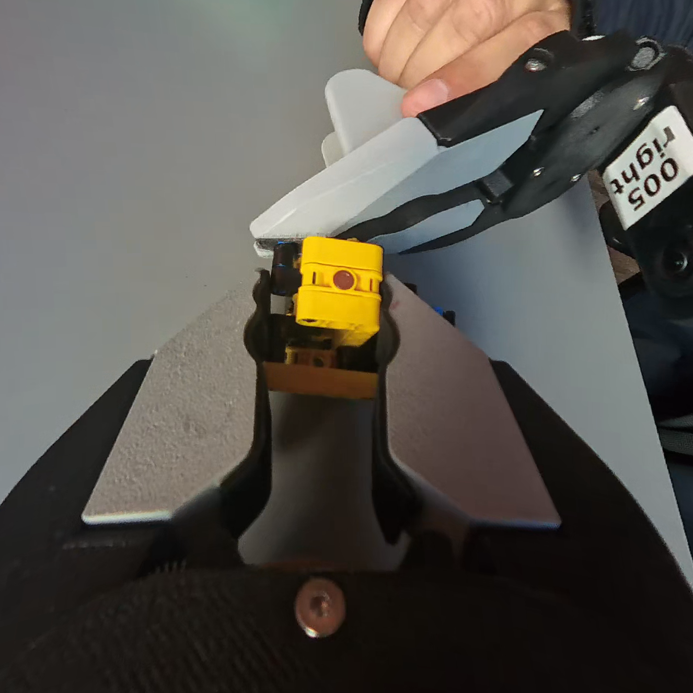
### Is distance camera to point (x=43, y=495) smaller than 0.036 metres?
No

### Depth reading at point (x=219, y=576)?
Estimated at 0.054 metres.

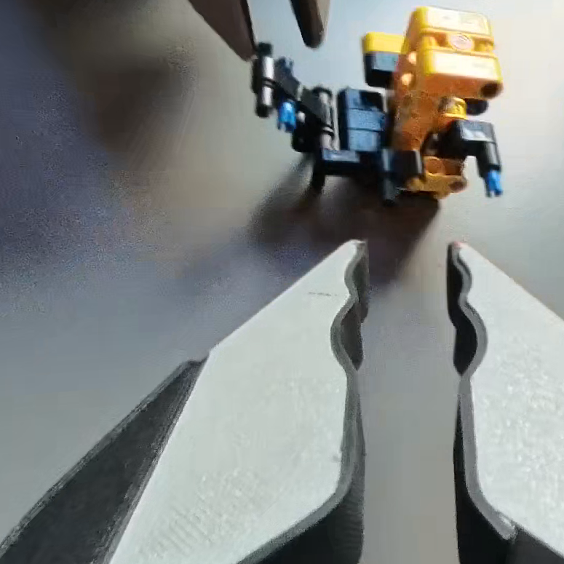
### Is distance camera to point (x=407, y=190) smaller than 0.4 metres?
Yes

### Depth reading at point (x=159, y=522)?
Estimated at 0.073 metres.

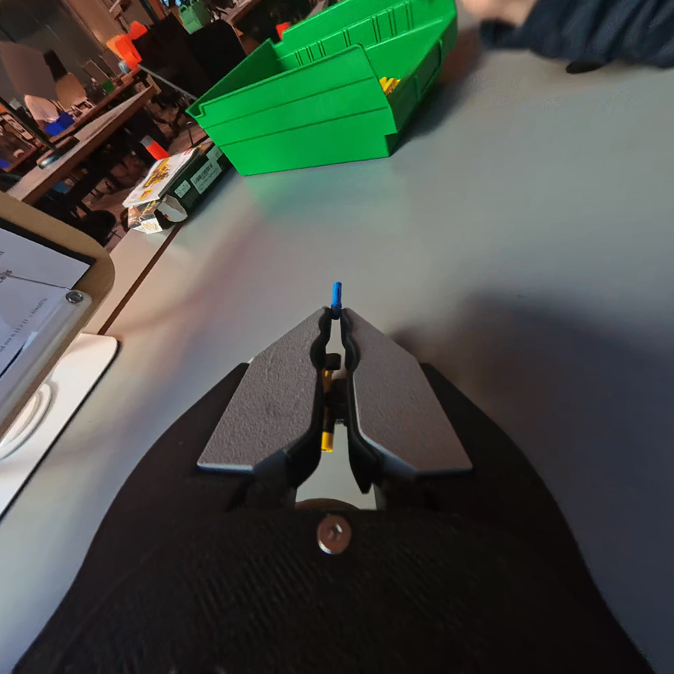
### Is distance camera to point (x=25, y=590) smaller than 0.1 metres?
No

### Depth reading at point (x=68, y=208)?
Estimated at 1.527 metres.

